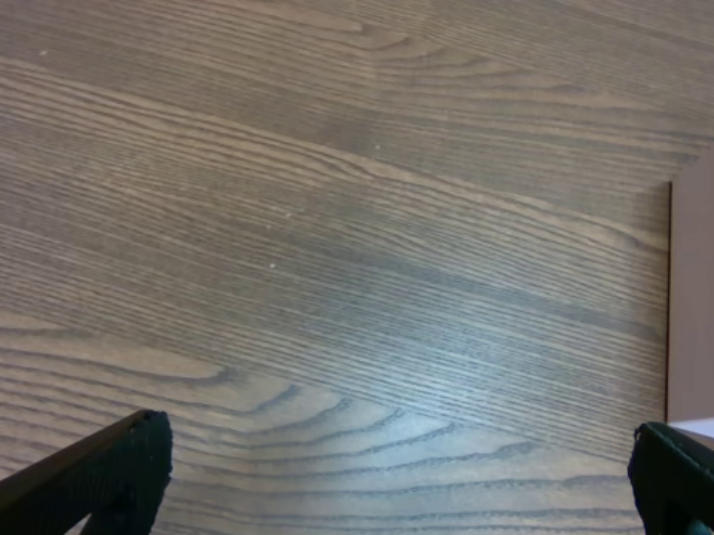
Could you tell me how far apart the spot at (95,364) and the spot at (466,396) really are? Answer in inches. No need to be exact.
8
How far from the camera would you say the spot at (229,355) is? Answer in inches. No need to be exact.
11
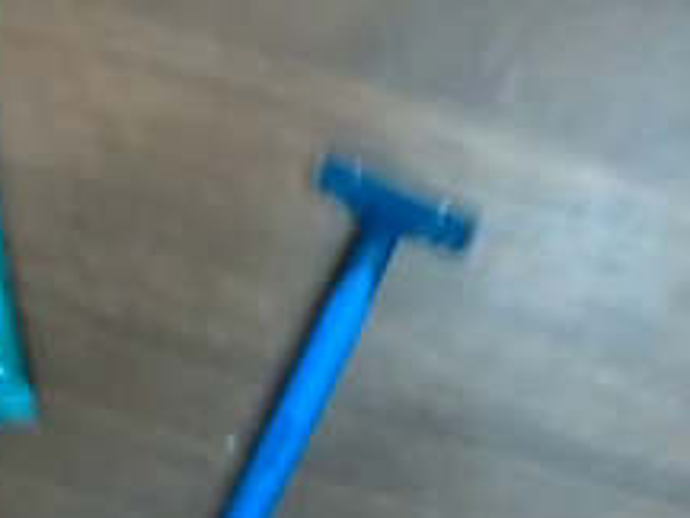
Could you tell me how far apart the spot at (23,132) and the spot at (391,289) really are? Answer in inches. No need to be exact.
4
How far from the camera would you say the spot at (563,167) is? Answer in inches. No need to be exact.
10
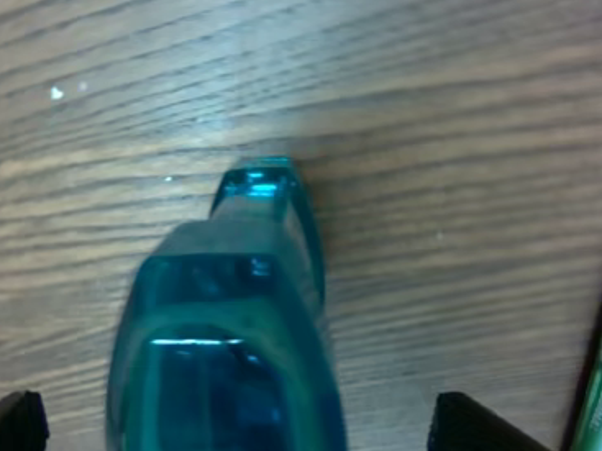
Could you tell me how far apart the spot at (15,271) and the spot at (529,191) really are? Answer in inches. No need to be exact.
8
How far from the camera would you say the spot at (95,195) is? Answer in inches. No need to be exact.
8
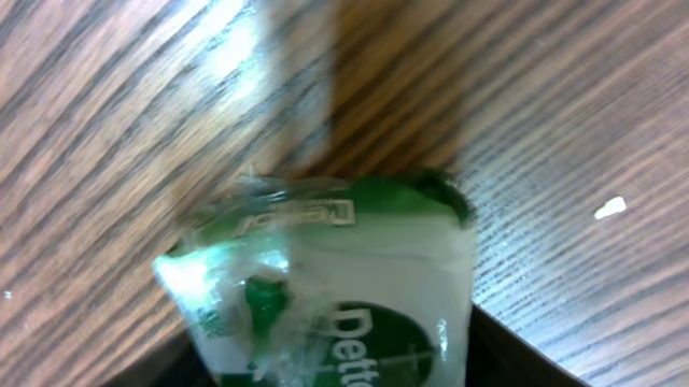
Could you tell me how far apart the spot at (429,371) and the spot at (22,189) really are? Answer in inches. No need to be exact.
4
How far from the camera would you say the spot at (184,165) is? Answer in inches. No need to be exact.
3
